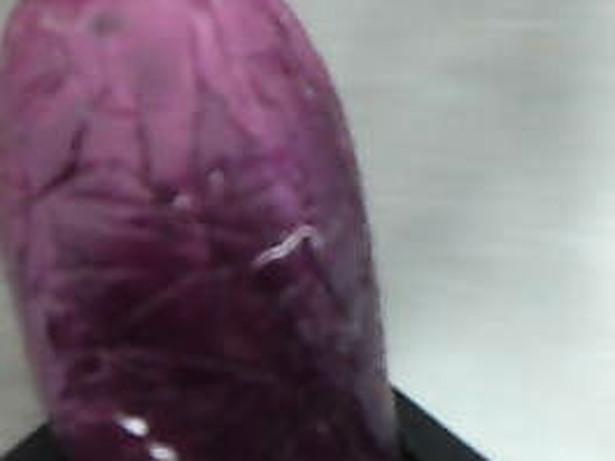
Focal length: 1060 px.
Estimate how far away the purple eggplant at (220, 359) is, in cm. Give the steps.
Real size: about 3.1 cm
Edge pixels: (43, 393), (377, 329)
Apparent size = sqrt((377 - 43)^2 + (393 - 329)^2) = 340 px
Depth = focal length * real size / apparent size = 1060 * 3.1 / 340 = 9.7 cm
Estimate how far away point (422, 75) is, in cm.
14.1
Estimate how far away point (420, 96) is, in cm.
14.2
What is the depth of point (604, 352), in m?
0.152
